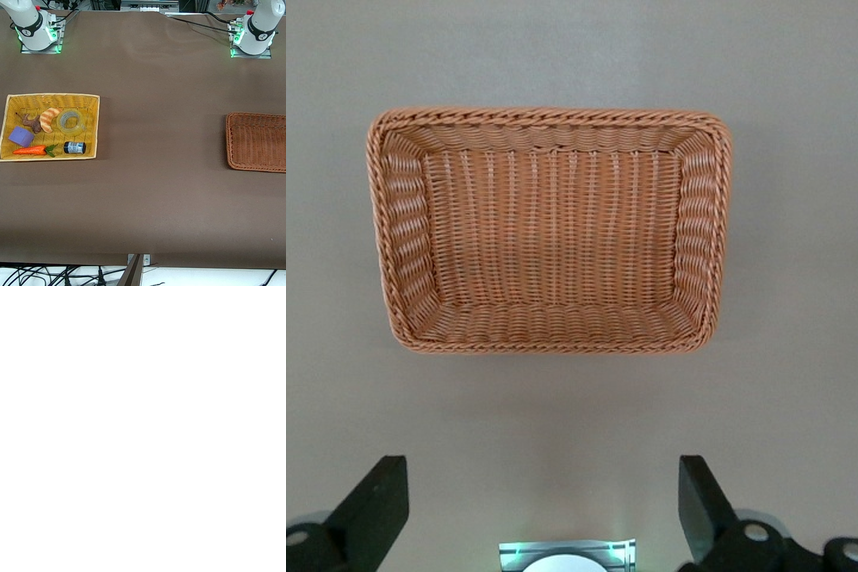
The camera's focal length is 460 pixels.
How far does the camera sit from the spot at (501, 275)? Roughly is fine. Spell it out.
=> Five hundred twenty-four millimetres.
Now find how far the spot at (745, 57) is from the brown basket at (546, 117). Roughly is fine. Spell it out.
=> Two hundred twenty millimetres.
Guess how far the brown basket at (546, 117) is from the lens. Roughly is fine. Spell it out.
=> Four hundred twenty-three millimetres.
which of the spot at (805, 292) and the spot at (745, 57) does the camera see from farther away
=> The spot at (805, 292).
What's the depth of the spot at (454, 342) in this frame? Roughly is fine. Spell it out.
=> Four hundred eighty-eight millimetres.
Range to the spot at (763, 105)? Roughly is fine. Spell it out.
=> Four hundred eighty-two millimetres.
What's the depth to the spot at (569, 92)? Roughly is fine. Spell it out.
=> Four hundred seventy-five millimetres.
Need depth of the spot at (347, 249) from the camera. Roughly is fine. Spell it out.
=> Five hundred seventeen millimetres.
